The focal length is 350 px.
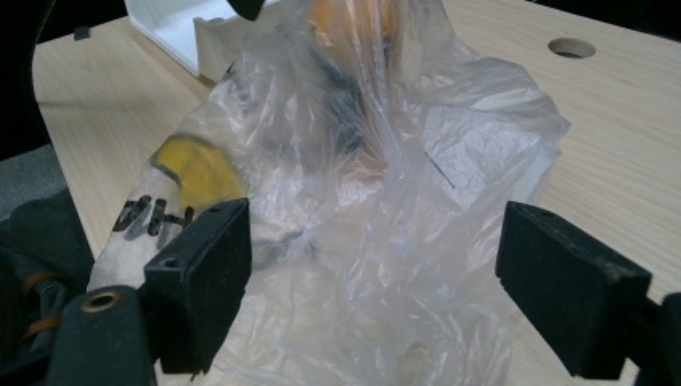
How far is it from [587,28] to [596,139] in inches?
8.71

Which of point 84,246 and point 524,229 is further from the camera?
point 84,246

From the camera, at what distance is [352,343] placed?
0.667 ft

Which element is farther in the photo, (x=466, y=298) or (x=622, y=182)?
(x=622, y=182)

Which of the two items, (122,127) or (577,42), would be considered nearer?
(122,127)

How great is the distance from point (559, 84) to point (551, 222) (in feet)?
1.163

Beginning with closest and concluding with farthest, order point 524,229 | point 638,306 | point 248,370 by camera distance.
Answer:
point 638,306 → point 524,229 → point 248,370

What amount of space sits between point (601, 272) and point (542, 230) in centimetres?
1.7

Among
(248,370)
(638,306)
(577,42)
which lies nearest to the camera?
(638,306)

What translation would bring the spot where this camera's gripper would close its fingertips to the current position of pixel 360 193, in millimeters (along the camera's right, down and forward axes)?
(6, -6, 150)

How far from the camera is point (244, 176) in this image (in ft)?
0.907

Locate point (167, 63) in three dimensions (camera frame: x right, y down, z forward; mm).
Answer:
(-226, -169, 454)

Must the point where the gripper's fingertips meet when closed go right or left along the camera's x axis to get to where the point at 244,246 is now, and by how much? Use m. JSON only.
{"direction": "left", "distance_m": 0.034}

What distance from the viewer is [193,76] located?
42.6cm

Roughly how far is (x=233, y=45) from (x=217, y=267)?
1.082 feet

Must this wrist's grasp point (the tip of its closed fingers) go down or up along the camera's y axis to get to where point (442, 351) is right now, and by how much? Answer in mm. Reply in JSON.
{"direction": "down", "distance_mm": 81}

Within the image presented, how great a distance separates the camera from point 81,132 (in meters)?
0.369

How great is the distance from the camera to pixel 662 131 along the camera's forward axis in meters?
0.304

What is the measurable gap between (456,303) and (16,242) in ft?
1.558

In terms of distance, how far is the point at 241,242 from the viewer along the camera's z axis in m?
0.090

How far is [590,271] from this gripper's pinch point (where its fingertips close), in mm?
62

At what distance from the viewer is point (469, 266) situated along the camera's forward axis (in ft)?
0.740

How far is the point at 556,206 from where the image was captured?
261 mm

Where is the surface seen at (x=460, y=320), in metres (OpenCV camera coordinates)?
(0.069, 0.073, 0.199)

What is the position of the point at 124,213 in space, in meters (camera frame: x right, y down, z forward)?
(-0.131, 0.012, 0.210)

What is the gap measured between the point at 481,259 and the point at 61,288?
1.283ft

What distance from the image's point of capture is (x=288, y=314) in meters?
0.218
